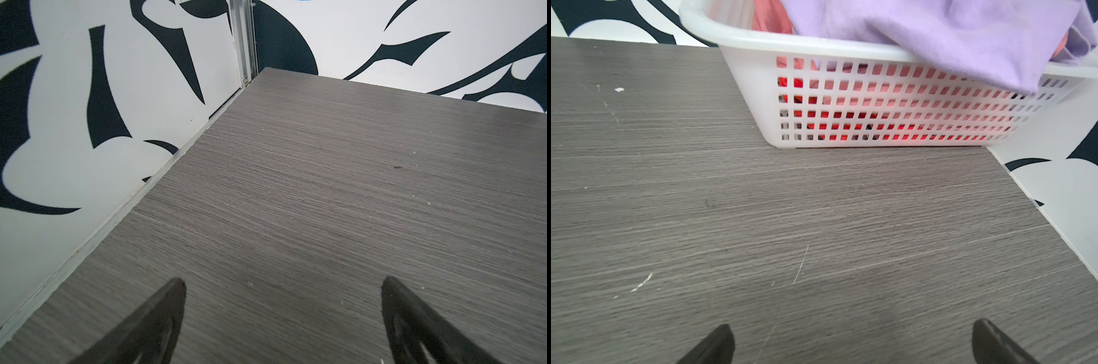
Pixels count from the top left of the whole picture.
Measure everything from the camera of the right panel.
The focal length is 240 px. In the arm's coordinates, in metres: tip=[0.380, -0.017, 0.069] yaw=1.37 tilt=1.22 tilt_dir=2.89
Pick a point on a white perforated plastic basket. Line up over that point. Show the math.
White perforated plastic basket: pixel (748, 96)
Going straight down, the gripper lands at: (841, 361)
Offset right in the image ≈ -0.079 m
Offset up in the image ≈ 0.145 m
Image right, in the arm's axes = (cos(yaw), sin(yaw)) = (cos(1.37), sin(1.37)) = (0.199, 0.980)
Image up, in the arm's axes = (-sin(yaw), cos(yaw)) = (-0.980, 0.199)
Move = offset right × image right + offset up × image up = -0.079 × (0.199, 0.980) + 0.145 × (-0.980, 0.199) = (-0.158, -0.049) m
Target = tip + move = (0.380, -0.017) + (-0.158, -0.049) = (0.222, -0.066) m
Length of the move = √((-0.158)² + (-0.049)²) = 0.165 m
Lined up before moving (within 0.02 m)? 0.165 ≥ 0.02, so no
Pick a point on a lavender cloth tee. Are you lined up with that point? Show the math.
Lavender cloth tee: pixel (918, 21)
Going straight down, the gripper lands at: (841, 361)
Offset right in the image ≈ 0.036 m
Offset up in the image ≈ 0.160 m
Image right, in the arm's axes = (cos(yaw), sin(yaw)) = (cos(1.37), sin(1.37)) = (0.199, 0.980)
Image up, in the arm's axes = (-sin(yaw), cos(yaw)) = (-0.980, 0.199)
Move = offset right × image right + offset up × image up = 0.036 × (0.199, 0.980) + 0.160 × (-0.980, 0.199) = (-0.150, 0.067) m
Target = tip + move = (0.380, -0.017) + (-0.150, 0.067) = (0.230, 0.050) m
Length of the move = √((-0.150)² + 0.067²) = 0.164 m
Lined up (within 0.02 m)? 0.164 ≥ 0.02, so no
